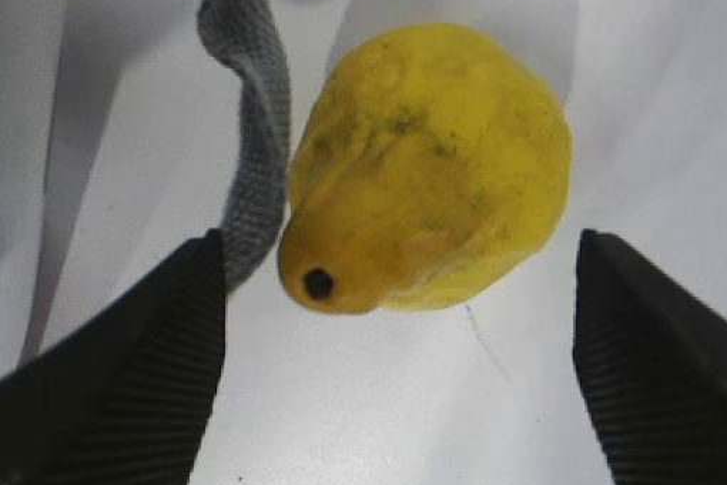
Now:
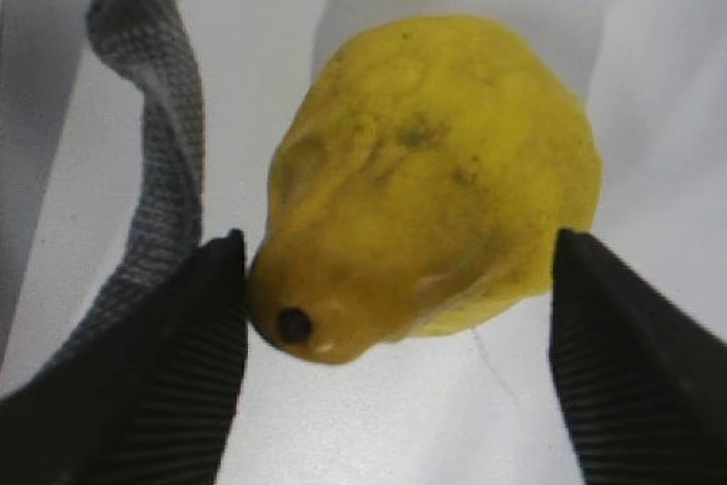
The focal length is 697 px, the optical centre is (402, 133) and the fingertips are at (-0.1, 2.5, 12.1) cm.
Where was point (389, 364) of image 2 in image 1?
[392, 340]
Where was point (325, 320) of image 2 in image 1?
[342, 274]
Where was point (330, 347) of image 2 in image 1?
[348, 297]
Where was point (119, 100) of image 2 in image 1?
[156, 103]
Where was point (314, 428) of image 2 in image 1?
[323, 403]
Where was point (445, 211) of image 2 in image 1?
[433, 179]
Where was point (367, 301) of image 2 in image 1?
[374, 255]
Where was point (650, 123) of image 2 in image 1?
[621, 115]
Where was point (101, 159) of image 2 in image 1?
[138, 156]
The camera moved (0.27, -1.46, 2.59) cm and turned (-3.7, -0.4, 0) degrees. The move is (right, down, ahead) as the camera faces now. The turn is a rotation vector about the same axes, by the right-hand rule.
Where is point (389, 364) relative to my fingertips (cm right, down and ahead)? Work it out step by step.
Match in image 1: (392, 340)
Lens distortion: small
With the camera's turn undone = (392, 340) rotated by (3.7, 0.4, 0) degrees = (397, 292)
Shift in y = 292 - 364 = -72 px
Pixels from centre = 292 - 133 = 159 px
Depth = (focal length * move down - pixels from centre * move ahead) / shift = (697 * (-1.46) - 159 * 2.59) / (-72) = (-1017.62 - 411.81) / (-72) = -1429.43 / (-72) = 19.9 cm
Right of the camera = (x - centre x) * depth / focal length = (389 - 402) * 19.9 / 697 = -0.4 cm
Down from the camera = (y - centre y) * depth / focal length = (364 - 133) * 19.9 / 697 = 6.6 cm
Offset = (right, down, depth) - fingertips = (-0.4, 6.6, 19.9) - (-0.1, 2.5, 12.1) = (-0.3, 4.1, 7.8) cm
If I closed now, would that point be between the fingertips? no
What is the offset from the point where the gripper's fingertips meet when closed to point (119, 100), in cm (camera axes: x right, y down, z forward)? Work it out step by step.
Match in image 1: (156, 103)
Lens distortion: small
With the camera's turn undone = (156, 103) rotated by (3.7, 0.4, 0) degrees = (160, 58)
Shift in y = 58 - 100 = -42 px
Pixels from centre = 58 - 133 = -75 px
Depth = (focal length * move down - pixels from centre * move ahead) / shift = (697 * (-1.46) - (-75) * 2.59) / (-42) = (-1017.62 - (-194.25)) / (-42) = -823.37 / (-42) = 19.6 cm
Right of the camera = (x - centre x) * depth / focal length = (119 - 402) * 19.6 / 697 = -8.0 cm
Down from the camera = (y - centre y) * depth / focal length = (100 - 133) * 19.6 / 697 = -0.9 cm
Offset = (right, down, depth) - fingertips = (-8.0, -0.9, 19.6) - (-0.1, 2.5, 12.1) = (-7.9, -3.4, 7.5) cm
If I closed now, would that point be between the fingertips? no
